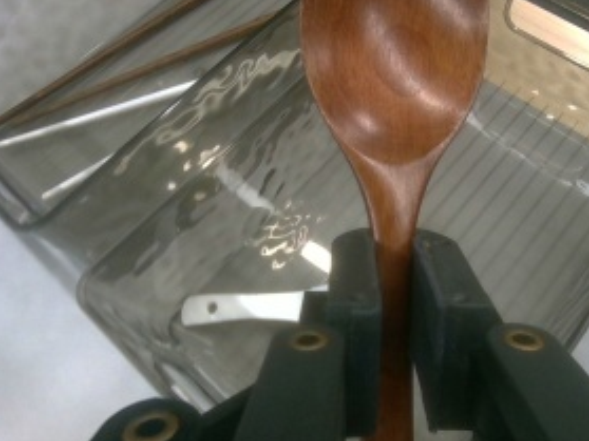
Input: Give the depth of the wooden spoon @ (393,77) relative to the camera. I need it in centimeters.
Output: Roughly 8.2 centimeters from the viewpoint.
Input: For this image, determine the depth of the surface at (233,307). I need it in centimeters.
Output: Looks like 23.1 centimeters.
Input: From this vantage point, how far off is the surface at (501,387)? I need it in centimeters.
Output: Maybe 5.7 centimeters.
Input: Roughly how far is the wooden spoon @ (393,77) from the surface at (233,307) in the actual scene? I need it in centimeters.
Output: Roughly 17.1 centimeters.
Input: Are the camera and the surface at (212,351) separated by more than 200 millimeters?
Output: Yes.
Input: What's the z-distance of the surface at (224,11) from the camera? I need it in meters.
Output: Somewhere near 0.338 meters.
